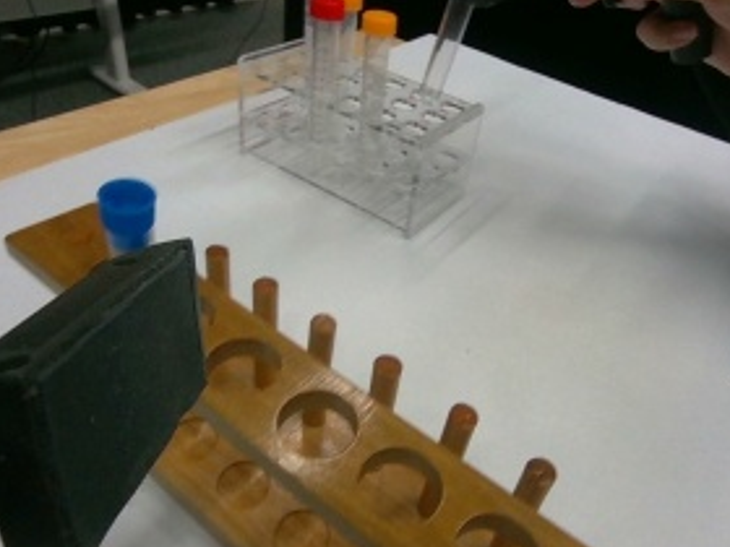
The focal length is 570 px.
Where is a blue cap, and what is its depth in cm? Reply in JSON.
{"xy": [126, 196], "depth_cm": 17.3}
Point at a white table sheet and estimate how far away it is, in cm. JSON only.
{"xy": [554, 308], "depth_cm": 34.3}
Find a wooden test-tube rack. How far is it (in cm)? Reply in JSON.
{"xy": [308, 475], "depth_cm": 14.8}
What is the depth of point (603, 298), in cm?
35.8
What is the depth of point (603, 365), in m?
0.31
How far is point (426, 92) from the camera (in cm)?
39.0
